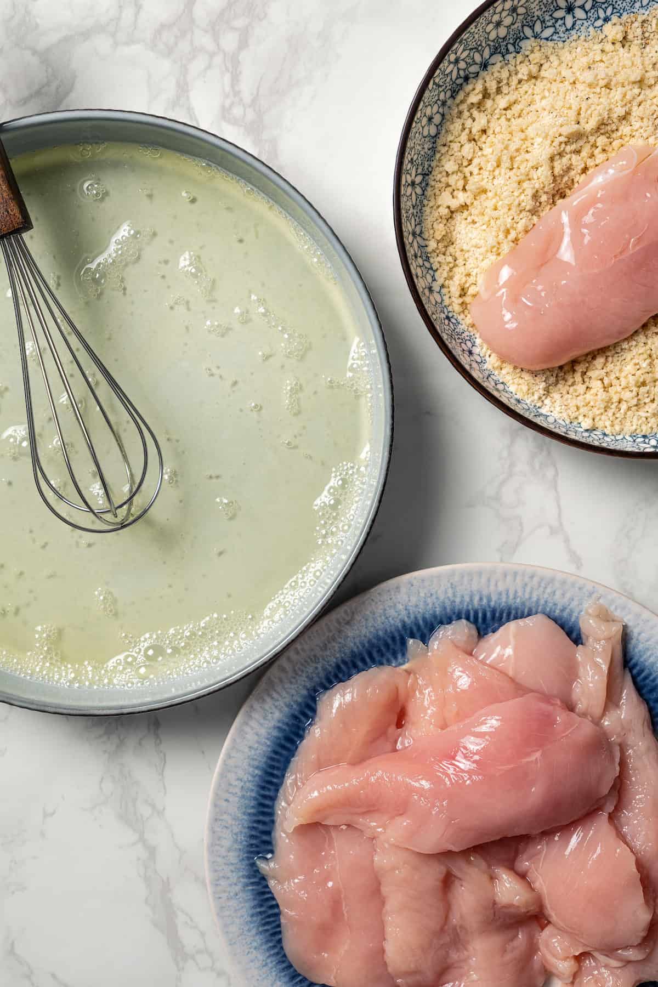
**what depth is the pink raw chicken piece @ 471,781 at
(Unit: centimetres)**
About 44.7 centimetres.

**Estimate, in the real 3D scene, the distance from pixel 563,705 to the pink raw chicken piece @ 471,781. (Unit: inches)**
About 2.1 inches.

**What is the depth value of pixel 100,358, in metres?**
About 0.468 metres.

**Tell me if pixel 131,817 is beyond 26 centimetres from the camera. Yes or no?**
Yes.

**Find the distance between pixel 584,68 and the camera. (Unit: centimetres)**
About 45.6 centimetres.

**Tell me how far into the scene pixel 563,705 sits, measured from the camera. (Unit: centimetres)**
About 46.1 centimetres.

